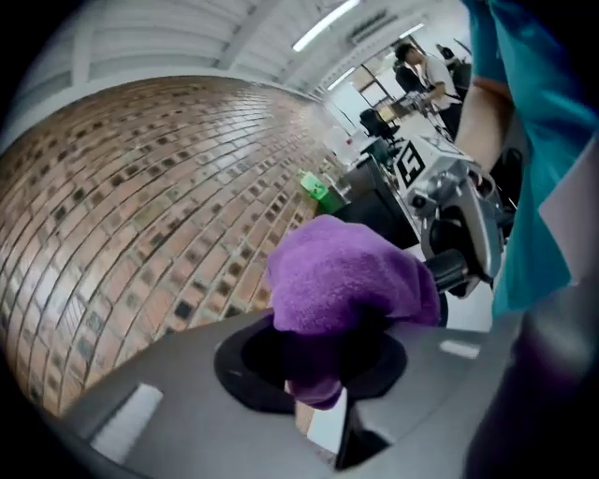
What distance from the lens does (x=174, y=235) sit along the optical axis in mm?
314

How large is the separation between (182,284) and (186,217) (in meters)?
0.197

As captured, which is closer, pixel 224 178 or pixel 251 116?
pixel 224 178

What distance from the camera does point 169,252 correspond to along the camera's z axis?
0.960ft

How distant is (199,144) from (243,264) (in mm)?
538

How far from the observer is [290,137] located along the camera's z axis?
1.020 m

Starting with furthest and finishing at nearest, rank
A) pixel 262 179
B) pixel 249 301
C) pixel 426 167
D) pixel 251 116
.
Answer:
pixel 251 116 → pixel 262 179 → pixel 249 301 → pixel 426 167

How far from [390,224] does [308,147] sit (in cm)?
104.9

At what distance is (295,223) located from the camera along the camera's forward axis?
26.12 inches

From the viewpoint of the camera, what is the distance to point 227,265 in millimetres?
394

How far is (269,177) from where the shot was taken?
2.172ft

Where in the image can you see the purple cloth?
(346, 276)

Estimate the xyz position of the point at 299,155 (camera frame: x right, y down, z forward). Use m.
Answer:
(-0.012, -0.621, 0.981)

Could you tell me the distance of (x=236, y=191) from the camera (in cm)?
50.8

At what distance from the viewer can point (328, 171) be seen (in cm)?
57.2

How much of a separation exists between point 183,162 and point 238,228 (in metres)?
0.329

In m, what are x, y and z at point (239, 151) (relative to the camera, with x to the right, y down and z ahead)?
(-0.303, -0.422, 0.592)

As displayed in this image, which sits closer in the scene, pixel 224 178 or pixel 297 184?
pixel 224 178
